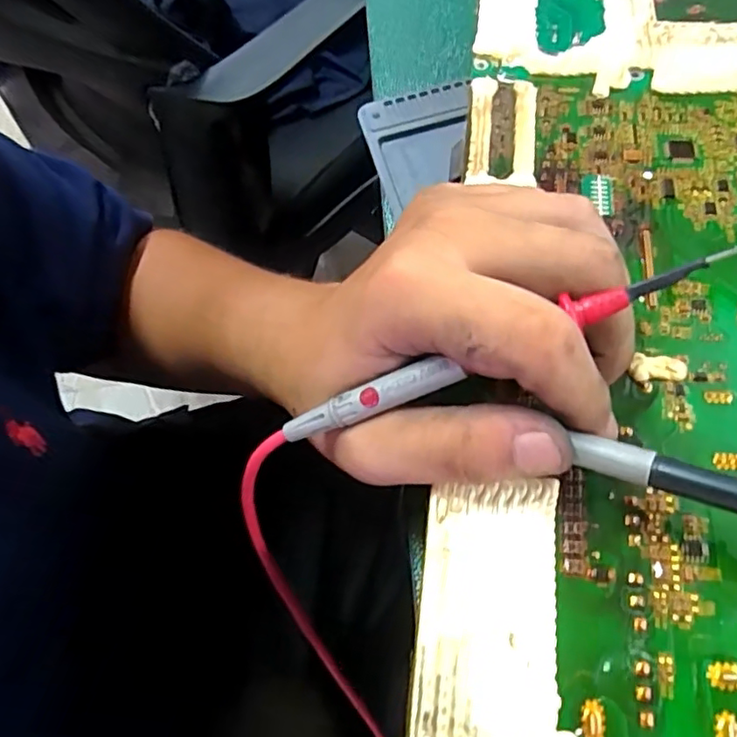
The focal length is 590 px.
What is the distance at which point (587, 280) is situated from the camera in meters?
0.144

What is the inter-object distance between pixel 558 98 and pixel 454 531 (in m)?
0.183

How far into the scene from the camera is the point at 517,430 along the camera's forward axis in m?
0.143

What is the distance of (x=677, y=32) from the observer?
24.0 cm

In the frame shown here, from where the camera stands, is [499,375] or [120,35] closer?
[499,375]

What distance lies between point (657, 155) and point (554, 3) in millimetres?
108

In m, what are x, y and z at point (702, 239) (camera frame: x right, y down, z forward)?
(0.118, -0.045, 0.188)

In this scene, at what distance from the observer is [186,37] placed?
55.9 cm

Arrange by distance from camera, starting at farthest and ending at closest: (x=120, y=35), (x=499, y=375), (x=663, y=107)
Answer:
1. (x=120, y=35)
2. (x=663, y=107)
3. (x=499, y=375)

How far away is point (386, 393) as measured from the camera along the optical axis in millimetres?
162

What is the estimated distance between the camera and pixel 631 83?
231 millimetres

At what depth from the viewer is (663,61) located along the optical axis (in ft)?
0.762

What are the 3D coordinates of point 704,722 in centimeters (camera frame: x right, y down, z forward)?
(8.0, 8.4, 12.8)

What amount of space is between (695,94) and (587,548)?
0.625 feet

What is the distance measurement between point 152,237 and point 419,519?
10.34 inches

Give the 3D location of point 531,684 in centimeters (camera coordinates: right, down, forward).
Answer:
(4.1, 7.6, 13.9)

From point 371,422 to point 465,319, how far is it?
0.142ft

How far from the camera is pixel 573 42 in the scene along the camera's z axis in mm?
248

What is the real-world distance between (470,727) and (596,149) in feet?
0.653

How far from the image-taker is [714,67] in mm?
225

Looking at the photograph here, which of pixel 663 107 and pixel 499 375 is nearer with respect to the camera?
pixel 499 375

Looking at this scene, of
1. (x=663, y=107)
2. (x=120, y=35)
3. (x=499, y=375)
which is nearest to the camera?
(x=499, y=375)
